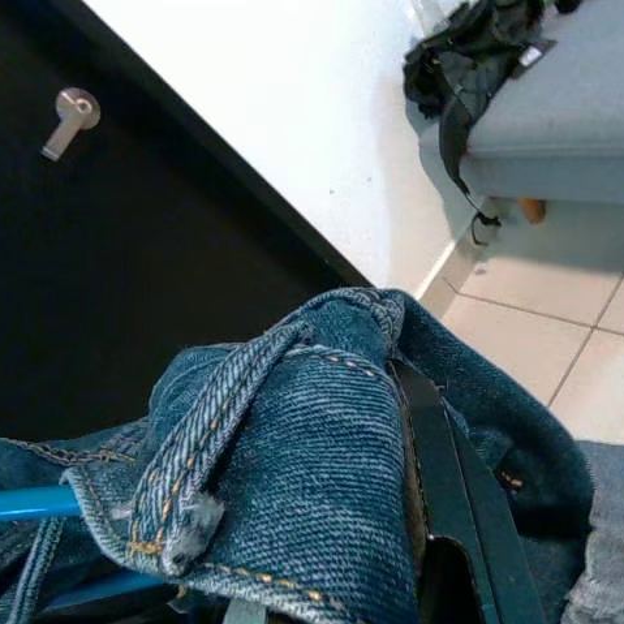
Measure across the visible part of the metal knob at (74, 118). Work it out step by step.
True size ≈ 9.8 cm
Opposite edges: (65, 151), (83, 91)
Size in pixels = sqrt((83 - 65)^2 + (151 - 91)^2) = 63 px
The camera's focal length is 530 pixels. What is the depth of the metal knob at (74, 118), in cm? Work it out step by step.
Distance = focal length * true size / size in pixels = 530 * 9.8 / 63 = 82.4 cm
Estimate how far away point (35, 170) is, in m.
0.823
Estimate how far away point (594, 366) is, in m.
0.949
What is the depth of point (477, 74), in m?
0.951
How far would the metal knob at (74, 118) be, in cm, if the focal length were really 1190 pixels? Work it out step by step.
Distance = focal length * true size / size in pixels = 1190 * 9.8 / 63 = 185.1 cm
